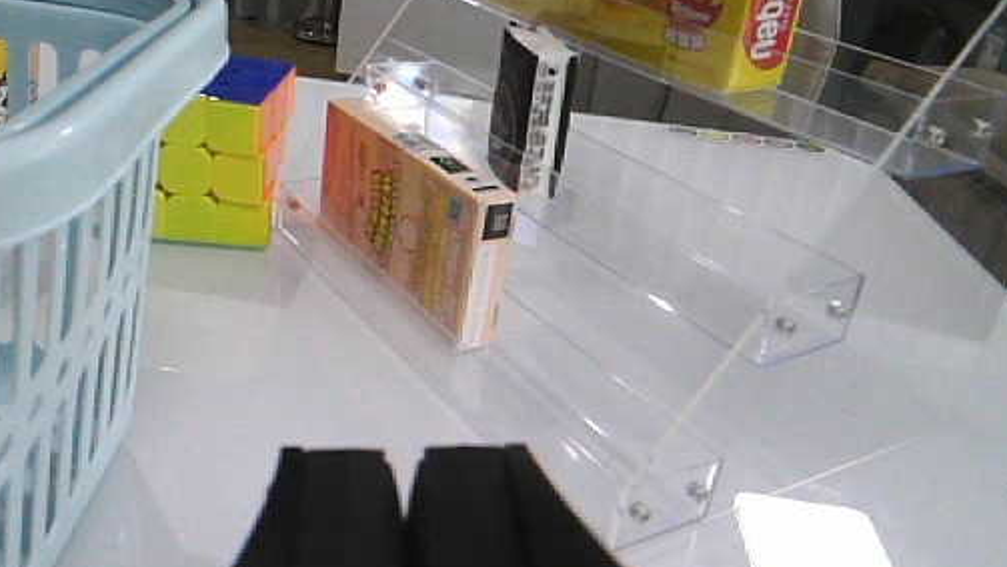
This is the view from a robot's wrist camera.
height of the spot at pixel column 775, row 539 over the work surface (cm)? 0.0 cm.
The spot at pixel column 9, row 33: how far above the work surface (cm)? 15.6 cm.
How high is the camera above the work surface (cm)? 26.7 cm.
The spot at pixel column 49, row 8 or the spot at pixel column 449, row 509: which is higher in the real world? The spot at pixel column 449, row 509.
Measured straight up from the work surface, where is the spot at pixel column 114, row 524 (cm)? 0.0 cm.
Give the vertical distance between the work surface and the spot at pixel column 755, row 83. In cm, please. 14.9 cm.
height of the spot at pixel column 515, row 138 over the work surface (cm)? 10.2 cm.
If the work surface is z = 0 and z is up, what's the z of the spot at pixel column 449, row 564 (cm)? 20.1 cm.
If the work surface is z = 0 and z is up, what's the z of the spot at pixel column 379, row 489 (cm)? 19.9 cm.
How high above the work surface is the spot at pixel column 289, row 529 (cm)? 19.9 cm.
